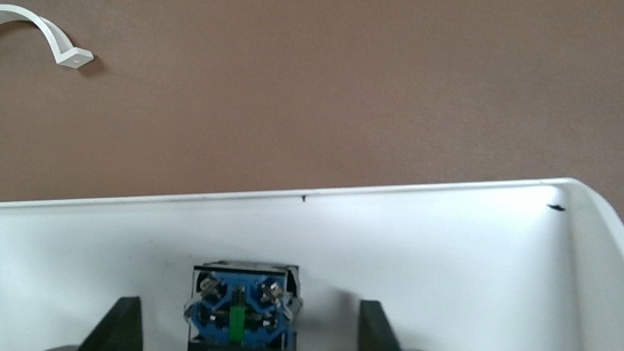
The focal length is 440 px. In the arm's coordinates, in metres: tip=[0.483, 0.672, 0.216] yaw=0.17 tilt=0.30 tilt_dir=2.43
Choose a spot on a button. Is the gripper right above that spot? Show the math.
Button: pixel (242, 329)
Going straight down, the gripper lands at: (253, 314)
Offset right in the picture ≈ 0.001 m
Offset up in the picture ≈ 0.000 m
Picture right, in the arm's axes = (cos(yaw), sin(yaw)) = (cos(0.17), sin(0.17)) = (0.986, 0.169)
Picture up, in the arm's axes = (-sin(yaw), cos(yaw)) = (-0.169, 0.986)
Move = offset right × picture right + offset up × picture up = 0.001 × (0.986, 0.169) + 0.000 × (-0.169, 0.986) = (0.001, 0.000) m
New position = tip + move = (0.483, 0.672) + (0.001, 0.000) = (0.484, 0.672) m
Distance to move = √(0.001² + 0.000²) = 0.001 m
Lined up (within 0.02 m)? 0.001 < 0.02, so yes
